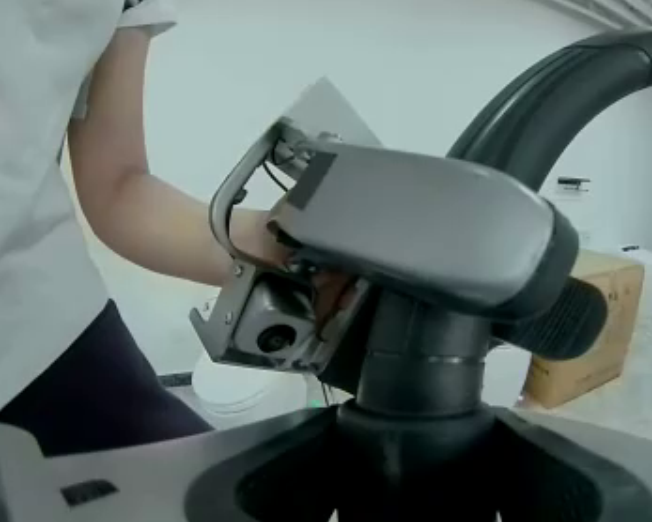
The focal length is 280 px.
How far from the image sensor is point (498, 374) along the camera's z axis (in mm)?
890

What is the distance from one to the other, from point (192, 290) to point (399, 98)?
1581 mm

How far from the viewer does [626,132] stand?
148.5 cm

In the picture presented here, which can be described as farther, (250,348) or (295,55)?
(295,55)

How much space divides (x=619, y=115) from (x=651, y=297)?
1662 mm

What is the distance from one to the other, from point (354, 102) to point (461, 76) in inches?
27.95

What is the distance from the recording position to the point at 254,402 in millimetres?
859

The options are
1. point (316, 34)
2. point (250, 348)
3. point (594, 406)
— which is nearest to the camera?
point (250, 348)

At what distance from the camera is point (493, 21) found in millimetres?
1359

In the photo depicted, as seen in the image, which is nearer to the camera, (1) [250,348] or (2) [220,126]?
(1) [250,348]

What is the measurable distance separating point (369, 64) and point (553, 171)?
1472mm

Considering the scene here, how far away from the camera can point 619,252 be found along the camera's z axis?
1487mm

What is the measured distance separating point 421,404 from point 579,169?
2.50 meters

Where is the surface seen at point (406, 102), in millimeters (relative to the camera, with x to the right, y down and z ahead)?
(418, -928, 1481)

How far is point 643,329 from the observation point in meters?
1.15

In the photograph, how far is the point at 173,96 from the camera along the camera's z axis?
1.46 m

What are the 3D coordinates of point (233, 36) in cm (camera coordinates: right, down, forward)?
(-58.7, -122.3, 140.5)

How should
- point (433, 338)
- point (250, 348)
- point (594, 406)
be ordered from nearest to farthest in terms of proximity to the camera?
point (433, 338) < point (250, 348) < point (594, 406)

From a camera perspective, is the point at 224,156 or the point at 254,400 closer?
the point at 254,400

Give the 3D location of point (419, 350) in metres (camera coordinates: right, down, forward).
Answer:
(0.030, 0.030, 0.088)

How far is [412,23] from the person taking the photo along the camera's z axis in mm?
1385

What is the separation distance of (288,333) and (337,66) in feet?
5.63

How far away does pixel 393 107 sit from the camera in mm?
1487
